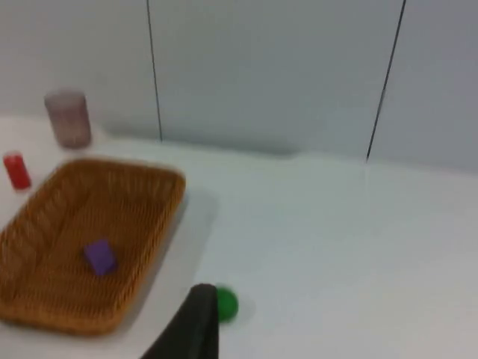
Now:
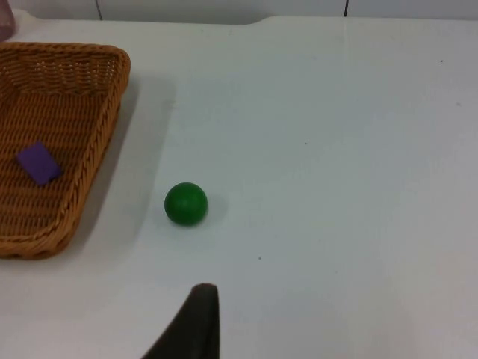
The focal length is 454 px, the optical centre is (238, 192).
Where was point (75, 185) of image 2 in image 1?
[132, 280]
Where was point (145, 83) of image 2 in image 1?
[193, 197]
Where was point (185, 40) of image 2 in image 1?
[230, 164]
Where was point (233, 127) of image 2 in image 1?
[264, 242]
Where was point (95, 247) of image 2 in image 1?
[137, 335]
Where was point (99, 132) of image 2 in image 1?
[156, 237]
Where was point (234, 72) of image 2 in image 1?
[269, 195]
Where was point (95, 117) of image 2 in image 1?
[150, 222]
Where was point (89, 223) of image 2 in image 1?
[135, 313]
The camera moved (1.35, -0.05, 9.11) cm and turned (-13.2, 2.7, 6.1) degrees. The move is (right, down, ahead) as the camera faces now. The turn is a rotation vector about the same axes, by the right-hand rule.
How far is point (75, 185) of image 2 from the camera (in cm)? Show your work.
Same point in image 1: (132, 280)
Lens distortion: small
Without the rotation = (132, 280) rotated by (13.2, -2.7, -6.1) degrees = (116, 187)
Disparity in x = 116 - 75 = 41 px
Pixels from centre = 116 - 238 = -122 px
Depth = (focal length * move right - pixels from centre * move ahead) / disparity = (454 * 1.35 - (-122) * 9.11) / 41 = (612.9 - (-1111.42)) / 41 = 1724.32 / 41 = 42.1 cm
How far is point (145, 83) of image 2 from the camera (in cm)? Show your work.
Same point in image 1: (193, 197)
Lens distortion: small
Without the rotation = (193, 197) rotated by (13.2, -2.7, -6.1) degrees = (165, 97)
Disparity in x = 165 - 145 = 20 px
Pixels from centre = 165 - 238 = -73 px
Depth = (focal length * move right - pixels from centre * move ahead) / disparity = (454 * 1.35 - (-73) * 9.11) / 20 = (612.9 - (-665.03)) / 20 = 1277.93 / 20 = 63.9 cm
